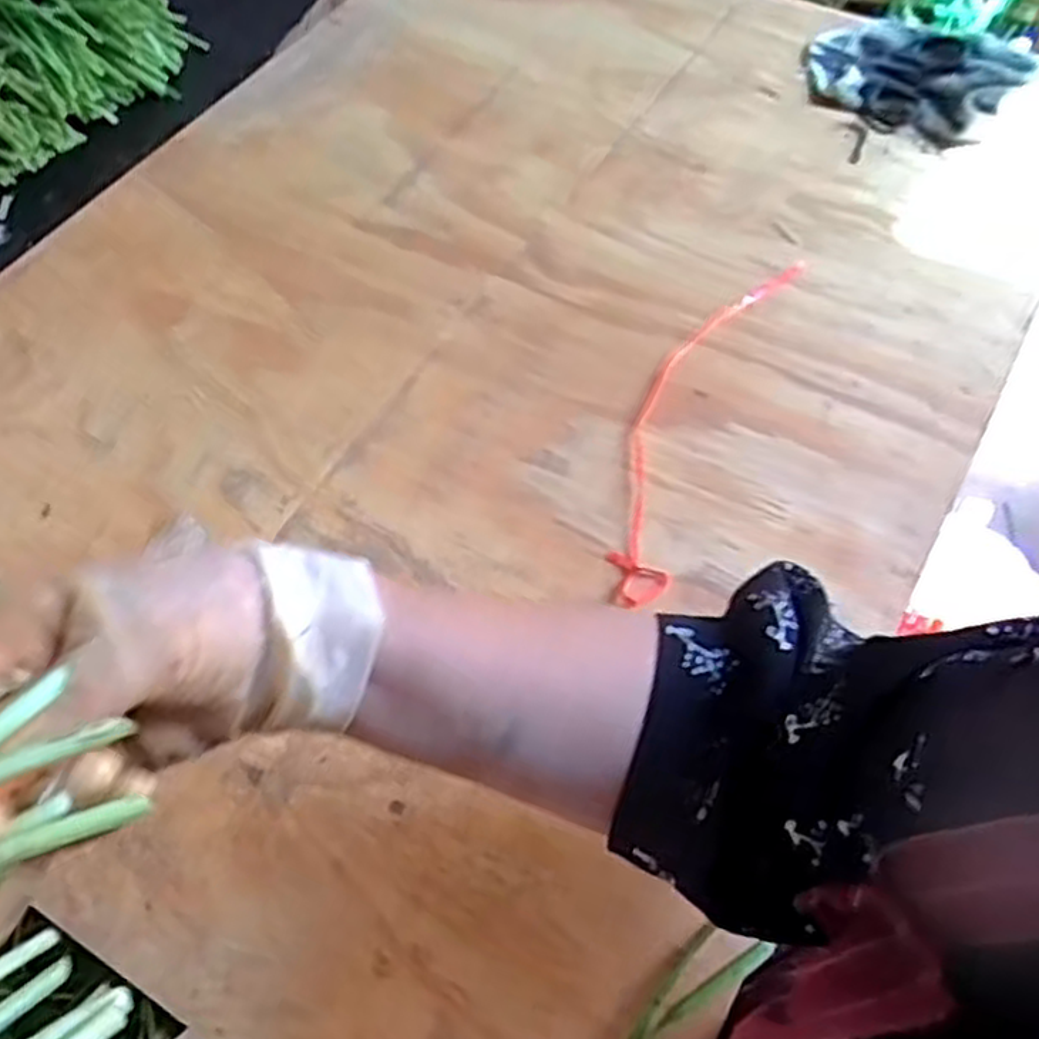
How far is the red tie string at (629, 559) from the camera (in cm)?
56.8
